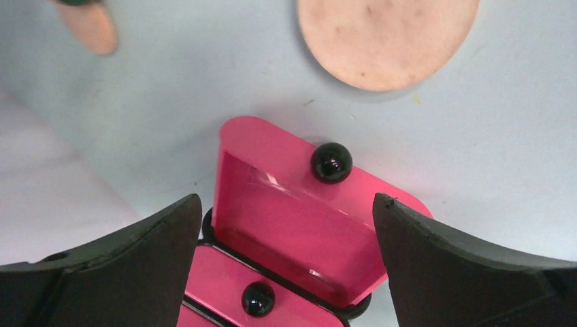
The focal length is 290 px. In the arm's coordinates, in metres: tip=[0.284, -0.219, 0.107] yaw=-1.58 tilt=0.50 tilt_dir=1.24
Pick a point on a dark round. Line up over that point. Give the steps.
Dark round: pixel (331, 160)
Going straight down, the gripper lands at: (345, 114)
Error right in the picture ~ 0.003 m
Error up in the picture ~ -0.018 m
Picture right, in the arm's axes = (cos(yaw), sin(yaw)) = (cos(-1.58), sin(-1.58)) = (-0.009, -1.000)
Picture up, in the arm's axes = (-sin(yaw), cos(yaw)) = (1.000, -0.009)
Move = error right * picture right + error up * picture up = 0.003 * (-0.009, -1.000) + (-0.018) * (1.000, -0.009) = (-0.018, -0.003) m
Target = tip + move = (0.284, -0.219) + (-0.018, -0.003) = (0.266, -0.222) m
Length of the move = sqrt((-0.018)**2 + (-0.003)**2) = 0.018 m
Lined up already (within 0.02 m)? 0.018 < 0.02, so yes
